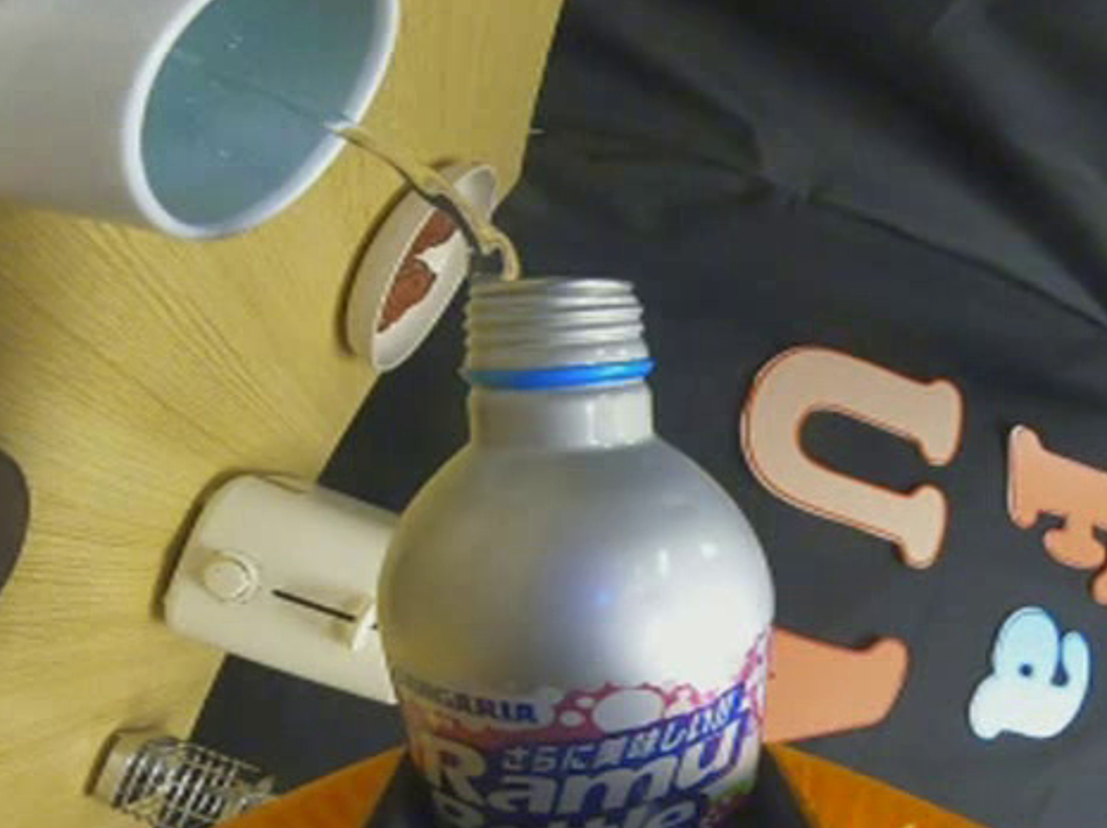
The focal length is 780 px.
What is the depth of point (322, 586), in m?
0.458
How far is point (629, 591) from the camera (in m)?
0.103
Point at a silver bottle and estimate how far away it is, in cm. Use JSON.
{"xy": [574, 579], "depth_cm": 10.2}
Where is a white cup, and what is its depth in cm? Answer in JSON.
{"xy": [108, 79], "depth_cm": 7.8}
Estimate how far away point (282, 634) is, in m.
0.455
